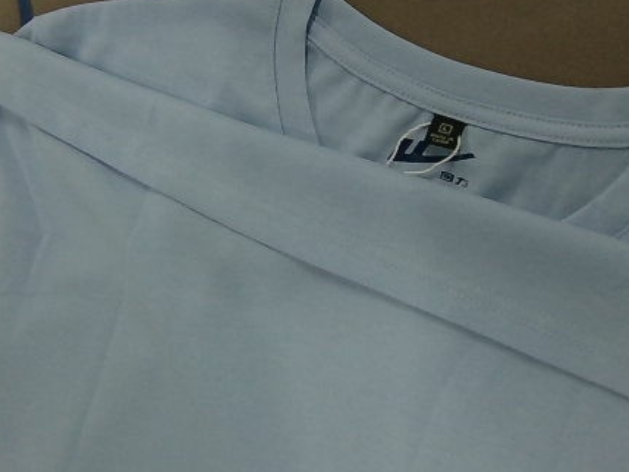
Operator: Is pixel (182, 356) in excess of 200mm from the lens? True or false?
Robot: true
Operator: When you look at this photo, can you tell me which of the two, pixel (522, 276) or pixel (97, 214), is positioned farther away from the camera that took it?
Robot: pixel (97, 214)
Operator: depth of pixel (365, 241)
In mm, please.
Robot: 315
Operator: Measure pixel (456, 188) to pixel (522, 276), straight line. In mm, please.
Robot: 48
Operator: Checking: how far is pixel (456, 188) from my camera right now in mm?
Robot: 303
Operator: depth of pixel (134, 207)
In mm, please.
Robot: 357
Operator: How far back from the lens is pixel (169, 147) in mm?
Robot: 348
Operator: Estimate, in the real 3D scene, the distance from pixel (169, 147) to pixel (182, 356). In mm, please.
Robot: 107
